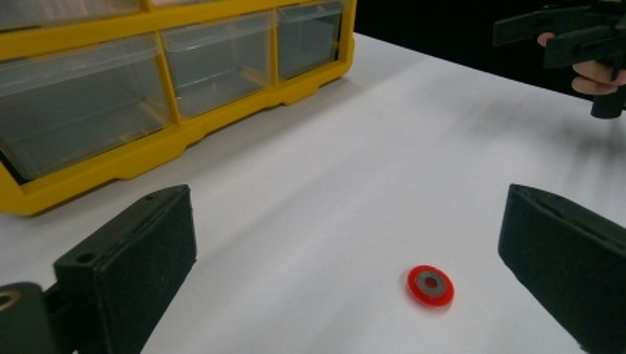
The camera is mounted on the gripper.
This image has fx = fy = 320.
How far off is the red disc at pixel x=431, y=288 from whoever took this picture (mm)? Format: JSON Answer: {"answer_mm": 200}
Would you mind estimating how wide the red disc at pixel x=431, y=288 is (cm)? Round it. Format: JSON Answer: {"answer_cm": 3}
